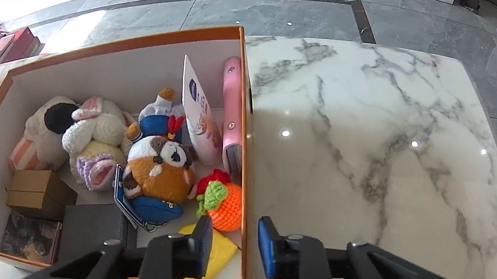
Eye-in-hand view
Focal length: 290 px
Query: In the image, to move the pink case near [231, 109] to the black box near [93, 234], is the direction down or up?
Result: Down
Query: Horizontally in the image, is the black box near [93, 234] on the left or the right of the pink case near [231, 109]?
Result: Left
Query: Is the brown-and-white plush too big across to fit between gripper fingers set to 10 centimeters? Yes or no?
Result: No
Query: The crochet bunny stays where it is. Does the pink case near [231, 109] need to be moved left or right to reach it?
Result: Left
Query: Answer up or down. In the frame, which way is the black box near [93, 234] from the brown-and-white plush?
Result: Down
Query: Starting from the crochet bunny, which way in the image do you go to reach the black box near [93, 234]: up or down?
Result: Down
Query: With the gripper camera fixed, should the brown-and-white plush be shifted right or left to centre it horizontally?
Result: Right
